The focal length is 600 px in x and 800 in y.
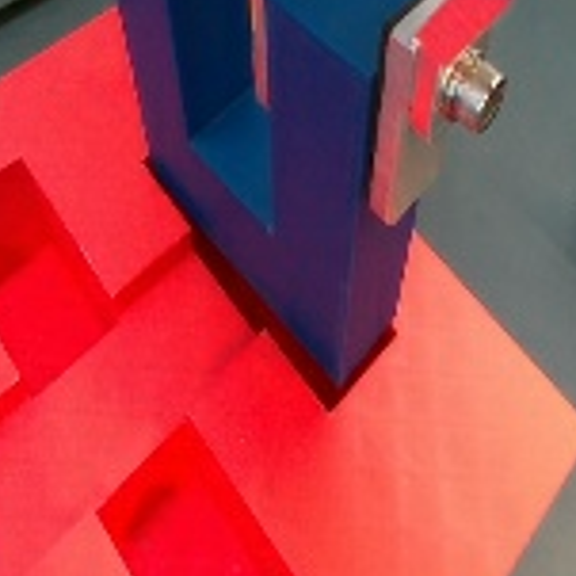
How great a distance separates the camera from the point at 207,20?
0.177 m

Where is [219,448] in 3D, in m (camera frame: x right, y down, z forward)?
(-0.021, 0.037, 0.188)

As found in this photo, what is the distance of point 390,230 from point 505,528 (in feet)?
0.262

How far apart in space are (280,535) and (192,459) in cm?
5.2

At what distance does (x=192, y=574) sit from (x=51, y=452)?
0.197 feet

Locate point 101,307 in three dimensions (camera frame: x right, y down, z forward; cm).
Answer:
(-7.2, 0.5, 23.4)

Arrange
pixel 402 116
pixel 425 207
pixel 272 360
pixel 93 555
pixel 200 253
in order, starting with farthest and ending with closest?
pixel 425 207 → pixel 200 253 → pixel 272 360 → pixel 93 555 → pixel 402 116

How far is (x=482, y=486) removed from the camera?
0.188m

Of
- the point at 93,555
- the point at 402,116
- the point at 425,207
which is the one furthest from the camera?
the point at 425,207

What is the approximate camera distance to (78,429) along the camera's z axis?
0.648ft

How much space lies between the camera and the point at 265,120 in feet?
0.667

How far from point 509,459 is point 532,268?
0.118 m

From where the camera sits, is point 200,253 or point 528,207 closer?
point 200,253

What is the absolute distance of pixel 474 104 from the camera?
0.110 m

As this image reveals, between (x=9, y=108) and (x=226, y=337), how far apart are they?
11.3cm

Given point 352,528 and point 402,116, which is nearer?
point 402,116

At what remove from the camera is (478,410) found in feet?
0.651

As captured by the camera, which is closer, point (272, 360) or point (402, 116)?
point (402, 116)

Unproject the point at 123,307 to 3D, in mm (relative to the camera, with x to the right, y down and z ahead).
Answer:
(-58, 5, 214)

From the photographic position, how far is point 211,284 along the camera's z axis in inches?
8.72

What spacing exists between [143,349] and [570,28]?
0.308 m

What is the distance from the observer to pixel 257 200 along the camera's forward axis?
187 mm

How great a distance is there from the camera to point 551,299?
0.924 ft
